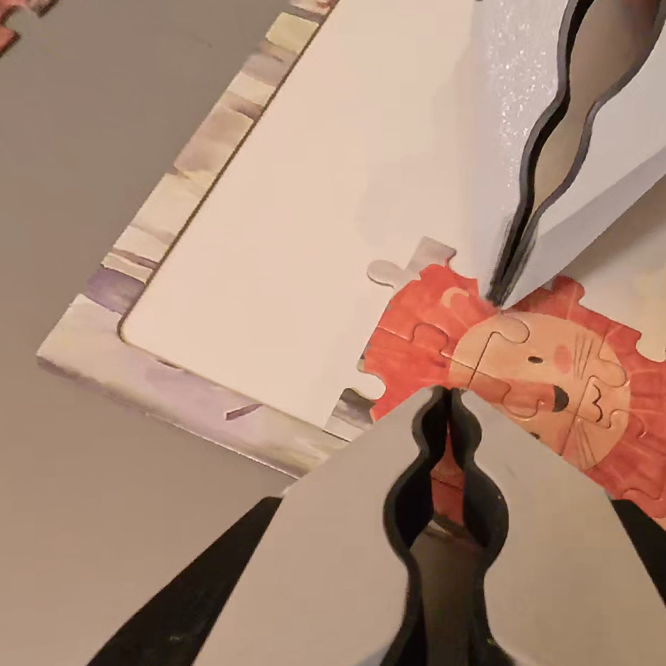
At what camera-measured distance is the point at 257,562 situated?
84 mm

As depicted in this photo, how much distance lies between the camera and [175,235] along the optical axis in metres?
0.186

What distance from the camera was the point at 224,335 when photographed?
0.559ft

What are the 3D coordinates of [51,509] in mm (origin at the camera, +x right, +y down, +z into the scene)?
(-67, 45, 152)

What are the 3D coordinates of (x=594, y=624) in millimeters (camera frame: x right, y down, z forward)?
(34, 38, 63)

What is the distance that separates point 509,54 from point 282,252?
8.1 centimetres

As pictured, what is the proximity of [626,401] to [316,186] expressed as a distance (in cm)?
11.5

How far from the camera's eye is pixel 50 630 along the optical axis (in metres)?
0.138

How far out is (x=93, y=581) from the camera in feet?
0.467

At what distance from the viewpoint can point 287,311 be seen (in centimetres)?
17.3

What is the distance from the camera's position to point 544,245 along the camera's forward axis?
0.138 m

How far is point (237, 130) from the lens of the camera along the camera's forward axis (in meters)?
0.202

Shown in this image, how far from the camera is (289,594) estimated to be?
0.253 ft

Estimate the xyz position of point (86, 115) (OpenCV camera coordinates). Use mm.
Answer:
(-69, -61, 206)

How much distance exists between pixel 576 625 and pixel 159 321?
139 mm
